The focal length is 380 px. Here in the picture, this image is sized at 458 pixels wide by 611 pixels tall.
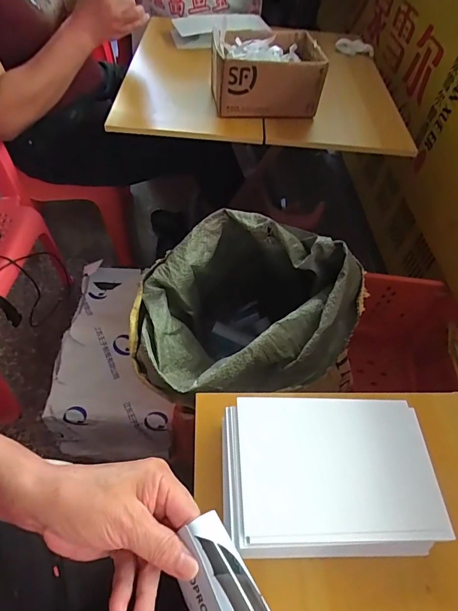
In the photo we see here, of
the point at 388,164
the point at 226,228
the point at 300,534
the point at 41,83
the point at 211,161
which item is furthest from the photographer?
the point at 388,164

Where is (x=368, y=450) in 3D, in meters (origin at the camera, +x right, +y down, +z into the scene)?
(0.138, 0.144, 0.380)

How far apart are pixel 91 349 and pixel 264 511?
1.911 feet

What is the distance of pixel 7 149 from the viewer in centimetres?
81.0

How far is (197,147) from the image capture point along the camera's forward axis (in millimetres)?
799

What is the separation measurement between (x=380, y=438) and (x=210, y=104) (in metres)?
0.764

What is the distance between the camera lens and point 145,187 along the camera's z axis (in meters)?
1.442

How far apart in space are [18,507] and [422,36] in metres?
1.259

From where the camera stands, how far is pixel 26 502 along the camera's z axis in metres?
0.256

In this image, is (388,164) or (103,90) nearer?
(103,90)

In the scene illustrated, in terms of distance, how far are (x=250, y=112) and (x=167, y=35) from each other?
62.0cm

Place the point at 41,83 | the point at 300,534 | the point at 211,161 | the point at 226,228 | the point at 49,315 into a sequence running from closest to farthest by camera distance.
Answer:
the point at 300,534, the point at 226,228, the point at 41,83, the point at 211,161, the point at 49,315

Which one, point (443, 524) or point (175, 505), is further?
point (443, 524)

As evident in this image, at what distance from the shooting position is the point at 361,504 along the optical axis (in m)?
0.343

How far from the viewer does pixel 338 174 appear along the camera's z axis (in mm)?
1803

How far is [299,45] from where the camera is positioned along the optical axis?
836 mm

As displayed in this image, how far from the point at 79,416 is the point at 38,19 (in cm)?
79.0

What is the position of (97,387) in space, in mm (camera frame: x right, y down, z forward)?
(-264, 166, 769)

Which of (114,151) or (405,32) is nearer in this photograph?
(114,151)

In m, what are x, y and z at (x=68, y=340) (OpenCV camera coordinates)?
(-0.340, 0.074, 0.811)

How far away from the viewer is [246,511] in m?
0.327

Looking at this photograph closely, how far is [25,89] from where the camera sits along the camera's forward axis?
2.426 feet

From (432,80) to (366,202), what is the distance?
62.4 cm
